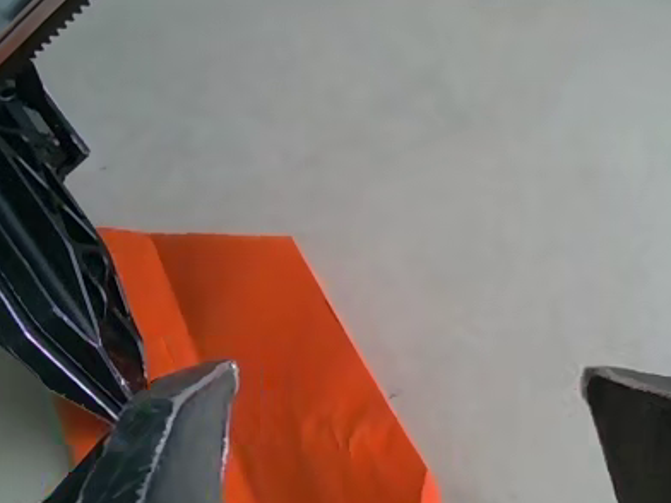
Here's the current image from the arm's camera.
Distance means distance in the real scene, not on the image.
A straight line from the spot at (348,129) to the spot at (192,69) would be 7.5 cm long.
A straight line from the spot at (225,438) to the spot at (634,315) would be 9.7 cm long.
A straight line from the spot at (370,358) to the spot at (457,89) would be 9.3 cm long.
